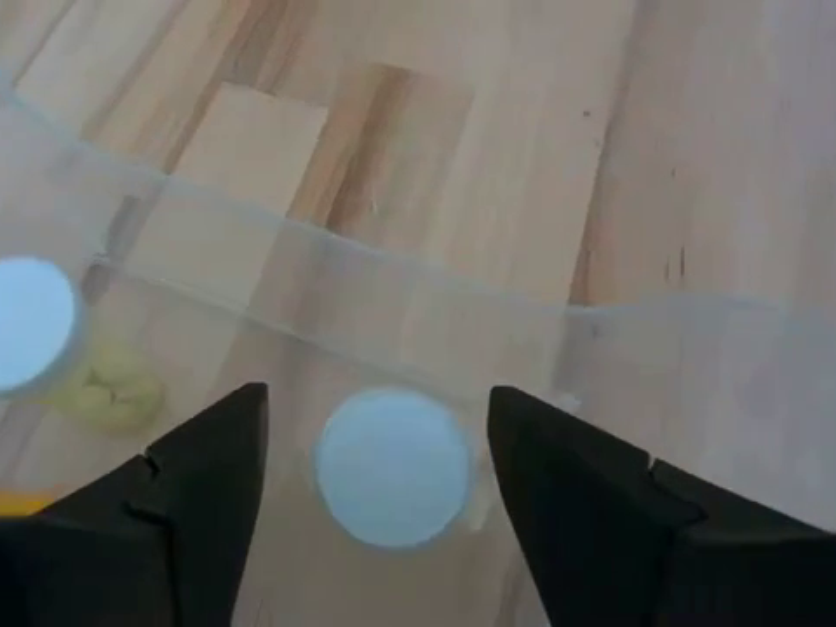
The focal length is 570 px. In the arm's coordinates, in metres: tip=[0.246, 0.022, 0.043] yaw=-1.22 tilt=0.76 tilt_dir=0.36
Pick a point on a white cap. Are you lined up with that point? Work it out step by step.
White cap: pixel (389, 469)
Where the gripper would land if lowered vertically: (388, 417)
Error right in the picture ≈ -0.001 m
Error up in the picture ≈ -0.011 m
Picture right, in the arm's axes = (cos(yaw), sin(yaw)) = (cos(-1.22), sin(-1.22)) = (0.344, -0.939)
Picture up, in the arm's axes = (-sin(yaw), cos(yaw)) = (0.939, 0.344)
Move = error right × picture right + error up × picture up = -0.001 × (0.344, -0.939) + (-0.011) × (0.939, 0.344) = (-0.011, -0.003) m
Target = tip + move = (0.246, 0.022) + (-0.011, -0.003) = (0.235, 0.019) m
Distance to move = √((-0.011)² + (-0.003)²) = 0.011 m
Lined up (within 0.02 m)? 0.011 < 0.02, so yes
